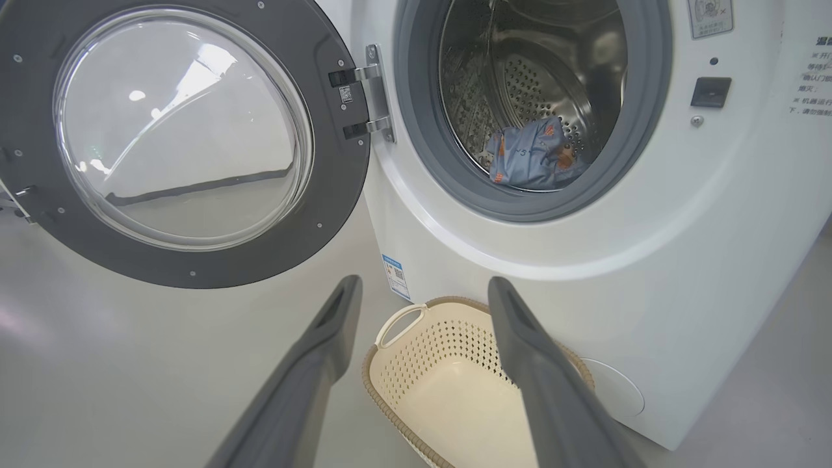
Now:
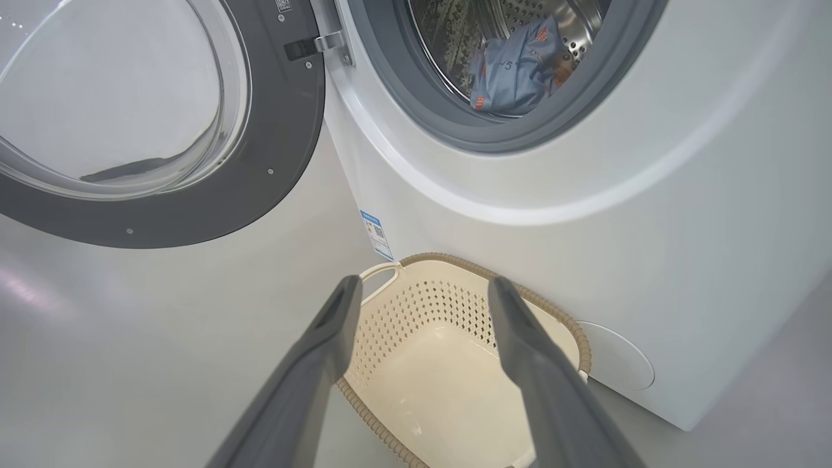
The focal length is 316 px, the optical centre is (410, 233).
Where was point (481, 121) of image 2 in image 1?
[502, 195]
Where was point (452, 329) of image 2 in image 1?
[468, 364]
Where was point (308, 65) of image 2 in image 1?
[360, 142]
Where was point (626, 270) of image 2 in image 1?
[620, 318]
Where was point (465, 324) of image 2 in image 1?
[479, 359]
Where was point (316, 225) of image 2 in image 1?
[331, 263]
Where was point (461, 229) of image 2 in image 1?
[482, 278]
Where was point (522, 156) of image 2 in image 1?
[538, 227]
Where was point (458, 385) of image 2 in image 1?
[477, 416]
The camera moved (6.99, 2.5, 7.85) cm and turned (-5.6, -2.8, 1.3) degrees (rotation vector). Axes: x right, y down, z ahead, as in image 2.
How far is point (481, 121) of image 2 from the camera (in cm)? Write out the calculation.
Same point in image 1: (502, 195)
Lens distortion: small
Corrected for the turn = (502, 195) rotated by (5.6, 2.8, -1.3) degrees = (519, 160)
Parallax in y = 160 - 121 = 39 px
Pixels from centre = 160 - 233 = -73 px
Depth = (focal length * move down - pixels from centre * move ahead) / parallax = (316 * 2.5 - (-73) * 7.85) / 39 = (790 - (-573.05)) / 39 = 1363.05 / 39 = 34.9 cm
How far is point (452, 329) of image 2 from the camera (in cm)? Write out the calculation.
Same point in image 1: (468, 364)
Lens distortion: small
Corrected for the turn = (468, 364) rotated by (5.6, 2.8, -1.3) degrees = (484, 329)
Parallax in x = 484 - 452 = 32 px
Pixels from centre = 484 - 410 = 74 px
Depth = (focal length * move right - pixels from centre * move ahead) / parallax = (316 * 6.99 - 74 * 7.85) / 32 = (2208.84 - 580.9) / 32 = 1627.94 / 32 = 50.9 cm
